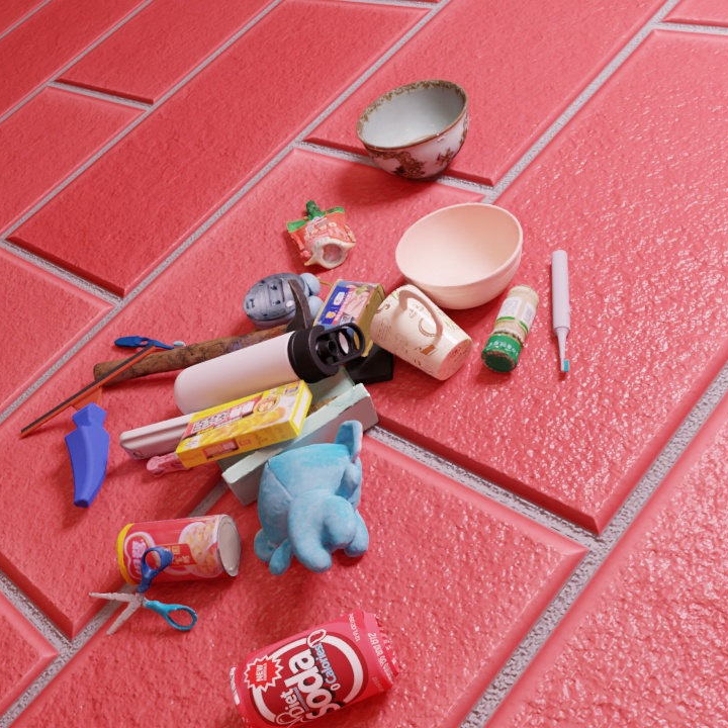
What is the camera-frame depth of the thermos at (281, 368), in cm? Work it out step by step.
Edges: (173, 394), (364, 339)
Real size parallel to the image plane ~ 23.7 cm
Size in the image = sqrt((364 - 173)**2 + (394 - 339)**2) = 199 px
Focal length ~ 930 px
Depth = focal length * real size / size in the image = 930 * 23.7 / 199 = 110.8 cm
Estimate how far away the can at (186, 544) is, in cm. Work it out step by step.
Edges: (116, 554), (240, 544)
Real size parallel to the image plane ~ 13.4 cm
Size in the image = sqrt((240 - 116)**2 + (554 - 544)**2) = 124 px
Depth = focal length * real size / size in the image = 930 * 13.4 / 124 = 100.5 cm
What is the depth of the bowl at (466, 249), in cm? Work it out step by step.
Edges: (395, 256), (521, 256)
Real size parallel to the image plane ~ 15.4 cm
Size in the image = 521 - 395 = 126 px
Depth = focal length * real size / size in the image = 930 * 15.4 / 126 = 113.7 cm
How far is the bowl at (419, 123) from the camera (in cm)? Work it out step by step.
Edges: (356, 129), (468, 129)
Real size parallel to the image plane ~ 16.0 cm
Size in the image = 468 - 356 = 112 px
Depth = focal length * real size / size in the image = 930 * 16.0 / 112 = 132.9 cm
